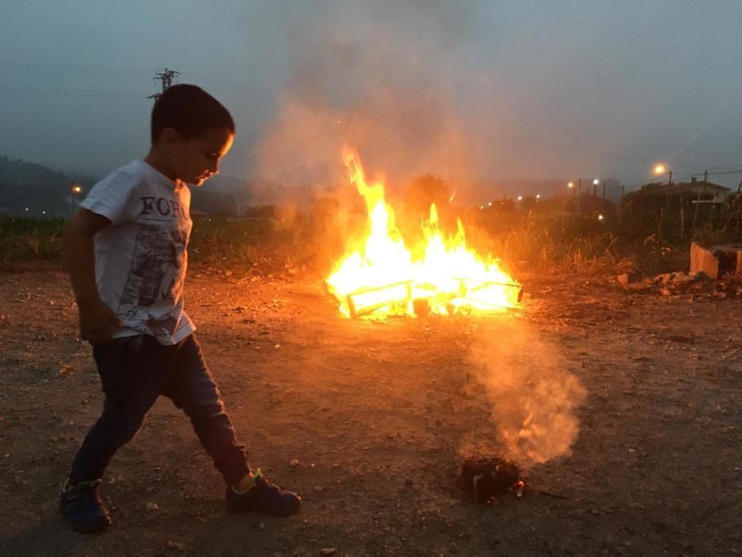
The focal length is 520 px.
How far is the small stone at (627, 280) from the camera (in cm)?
742.4
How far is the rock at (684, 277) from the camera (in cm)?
717.6
